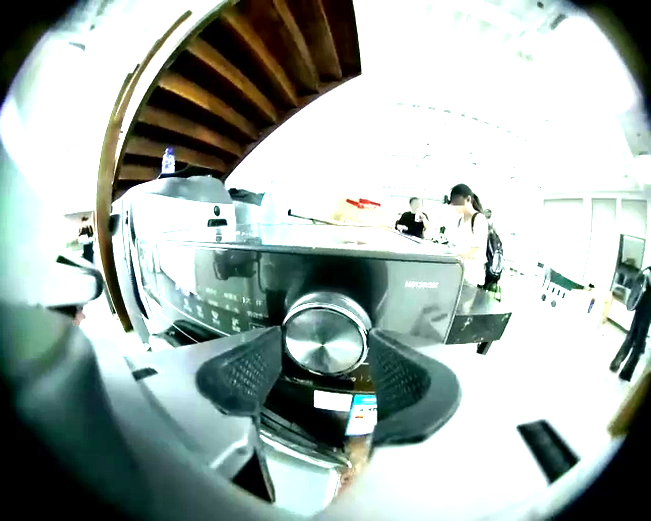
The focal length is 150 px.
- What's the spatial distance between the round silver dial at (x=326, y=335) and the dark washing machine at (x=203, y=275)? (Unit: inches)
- Approximately 5.1 inches.
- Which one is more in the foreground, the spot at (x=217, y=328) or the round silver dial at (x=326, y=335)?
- The round silver dial at (x=326, y=335).
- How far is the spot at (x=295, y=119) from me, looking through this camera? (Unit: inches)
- Approximately 51.6 inches.
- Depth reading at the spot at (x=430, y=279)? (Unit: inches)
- Approximately 3.8 inches.
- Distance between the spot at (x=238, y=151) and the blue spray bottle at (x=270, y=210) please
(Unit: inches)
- Approximately 60.8 inches.
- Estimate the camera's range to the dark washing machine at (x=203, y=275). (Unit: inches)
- Approximately 5.1 inches.
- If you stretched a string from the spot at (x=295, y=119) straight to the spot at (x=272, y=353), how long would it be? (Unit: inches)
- Approximately 78.2 inches.
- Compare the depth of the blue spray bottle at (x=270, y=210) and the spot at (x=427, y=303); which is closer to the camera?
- The spot at (x=427, y=303).
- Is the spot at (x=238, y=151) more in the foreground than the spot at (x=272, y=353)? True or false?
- False.
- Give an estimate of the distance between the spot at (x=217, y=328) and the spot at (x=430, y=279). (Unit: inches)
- Approximately 8.0 inches.
